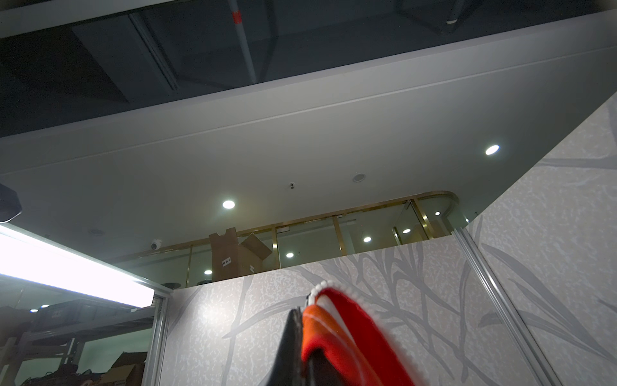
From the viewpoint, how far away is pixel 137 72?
1.521 metres

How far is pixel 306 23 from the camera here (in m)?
1.960

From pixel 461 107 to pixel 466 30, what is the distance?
512 mm

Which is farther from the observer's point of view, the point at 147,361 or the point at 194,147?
the point at 194,147

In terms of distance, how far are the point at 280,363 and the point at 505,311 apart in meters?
0.836

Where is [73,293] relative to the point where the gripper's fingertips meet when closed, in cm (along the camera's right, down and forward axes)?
(-46.5, 13.9, 35.0)

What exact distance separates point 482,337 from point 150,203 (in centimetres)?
241.4

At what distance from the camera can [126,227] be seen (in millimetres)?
2271

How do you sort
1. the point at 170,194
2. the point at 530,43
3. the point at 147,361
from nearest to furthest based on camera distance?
the point at 147,361 → the point at 530,43 → the point at 170,194

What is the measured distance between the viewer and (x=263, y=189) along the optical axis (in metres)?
2.160

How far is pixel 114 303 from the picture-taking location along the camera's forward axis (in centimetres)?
52.9

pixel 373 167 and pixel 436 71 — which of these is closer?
pixel 436 71

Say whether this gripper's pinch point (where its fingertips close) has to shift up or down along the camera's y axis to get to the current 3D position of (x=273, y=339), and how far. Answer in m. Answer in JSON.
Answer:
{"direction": "down", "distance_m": 0.353}

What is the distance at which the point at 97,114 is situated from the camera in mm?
1569

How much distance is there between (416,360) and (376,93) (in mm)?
1464

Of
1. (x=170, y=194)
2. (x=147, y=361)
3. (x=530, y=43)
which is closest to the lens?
(x=147, y=361)

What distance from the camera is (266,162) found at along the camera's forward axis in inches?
73.96

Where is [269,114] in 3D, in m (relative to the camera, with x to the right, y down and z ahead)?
(-0.219, -0.525, 1.533)

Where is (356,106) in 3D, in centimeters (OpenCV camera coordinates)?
(40.7, -60.3, 159.6)

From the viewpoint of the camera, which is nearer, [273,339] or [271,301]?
[273,339]

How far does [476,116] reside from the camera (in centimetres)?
184.8

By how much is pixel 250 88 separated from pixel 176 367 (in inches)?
53.83

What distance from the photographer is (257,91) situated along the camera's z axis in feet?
4.590

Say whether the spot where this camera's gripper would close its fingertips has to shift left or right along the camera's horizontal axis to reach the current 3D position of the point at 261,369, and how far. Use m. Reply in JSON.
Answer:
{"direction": "left", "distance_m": 0.110}

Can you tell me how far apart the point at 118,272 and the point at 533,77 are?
265.8cm

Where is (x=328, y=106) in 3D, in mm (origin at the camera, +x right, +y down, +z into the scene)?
(202, -589, 1559)

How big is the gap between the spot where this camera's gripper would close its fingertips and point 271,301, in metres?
0.675
